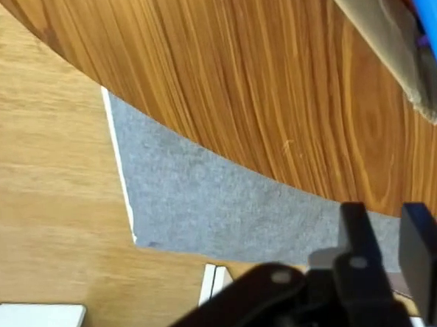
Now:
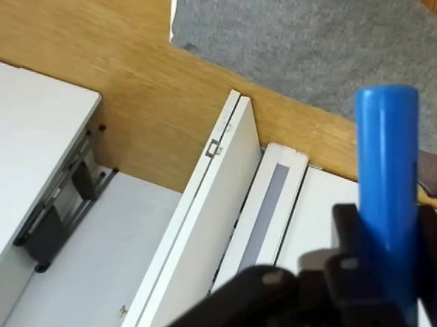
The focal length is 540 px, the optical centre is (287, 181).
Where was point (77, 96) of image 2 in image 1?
[62, 314]
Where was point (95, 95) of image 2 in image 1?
[79, 308]
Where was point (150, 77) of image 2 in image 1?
[128, 276]
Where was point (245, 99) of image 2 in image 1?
[221, 269]
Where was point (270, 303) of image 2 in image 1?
on the gripper
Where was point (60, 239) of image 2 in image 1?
out of view
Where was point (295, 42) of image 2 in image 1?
[244, 215]
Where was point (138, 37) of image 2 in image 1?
[108, 243]
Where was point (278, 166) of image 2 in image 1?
hidden
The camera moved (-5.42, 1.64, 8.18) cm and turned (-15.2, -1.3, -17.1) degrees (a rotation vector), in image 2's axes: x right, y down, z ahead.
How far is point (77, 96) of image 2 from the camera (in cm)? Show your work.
Same point in image 1: (62, 314)
Lens distortion: small
With the camera's turn undone = (62, 314) rotated by (15.2, 1.3, 17.1) degrees = (72, 102)
Parallax in y = 102 − 96 = 6 px, too small to triangulate
Estimated depth ≈ 250.3 cm
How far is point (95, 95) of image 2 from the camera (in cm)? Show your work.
Same point in image 1: (79, 308)
Lens distortion: small
With the camera's turn undone = (79, 308) rotated by (15.2, 1.3, 17.1) degrees = (89, 101)
Parallax in x = 89 − 95 = -6 px, too small to triangulate
Estimated depth ≈ 252.2 cm
